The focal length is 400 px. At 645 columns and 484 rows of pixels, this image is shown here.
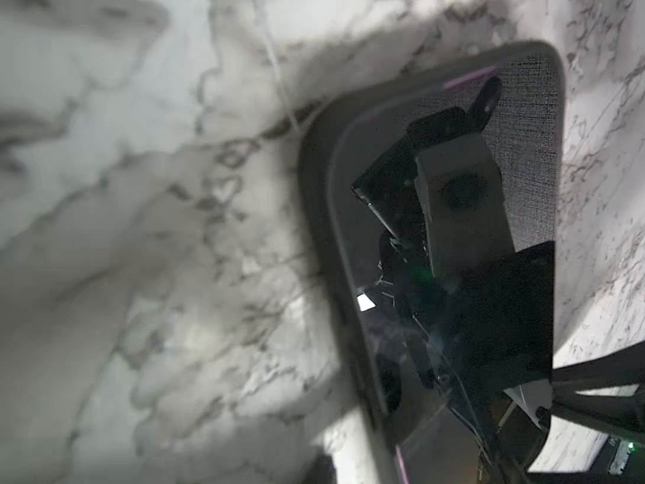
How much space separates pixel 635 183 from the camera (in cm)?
19.5

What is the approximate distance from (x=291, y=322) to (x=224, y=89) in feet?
0.132

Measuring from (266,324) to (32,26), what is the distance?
49mm

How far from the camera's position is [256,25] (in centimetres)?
6.2

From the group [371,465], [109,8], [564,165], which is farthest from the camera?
[564,165]

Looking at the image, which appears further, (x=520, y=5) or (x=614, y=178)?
(x=614, y=178)

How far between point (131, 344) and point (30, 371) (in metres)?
0.011

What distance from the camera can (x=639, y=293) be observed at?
273 mm

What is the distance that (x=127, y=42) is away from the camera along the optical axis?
0.181 ft

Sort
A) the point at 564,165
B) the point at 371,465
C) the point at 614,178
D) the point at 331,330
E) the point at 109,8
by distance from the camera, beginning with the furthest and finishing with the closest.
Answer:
the point at 614,178 → the point at 564,165 → the point at 371,465 → the point at 331,330 → the point at 109,8

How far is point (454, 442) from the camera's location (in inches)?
4.19

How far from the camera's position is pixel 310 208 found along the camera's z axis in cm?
7.2

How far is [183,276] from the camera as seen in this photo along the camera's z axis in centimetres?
6.6

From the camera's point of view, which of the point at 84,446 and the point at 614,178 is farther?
the point at 614,178

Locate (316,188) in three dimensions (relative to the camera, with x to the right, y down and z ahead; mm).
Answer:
(0, -8, 69)

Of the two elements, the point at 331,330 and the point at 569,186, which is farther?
the point at 569,186

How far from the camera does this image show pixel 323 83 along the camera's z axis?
0.071 meters

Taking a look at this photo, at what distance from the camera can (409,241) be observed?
8.5cm

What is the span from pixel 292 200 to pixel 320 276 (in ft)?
0.053

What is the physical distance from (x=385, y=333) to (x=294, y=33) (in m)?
0.055

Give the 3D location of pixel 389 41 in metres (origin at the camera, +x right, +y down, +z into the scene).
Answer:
(0.013, -0.036, 0.076)

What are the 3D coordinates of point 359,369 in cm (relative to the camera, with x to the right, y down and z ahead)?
(0.9, 2.6, 8.6)

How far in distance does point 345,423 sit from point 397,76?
0.248 ft
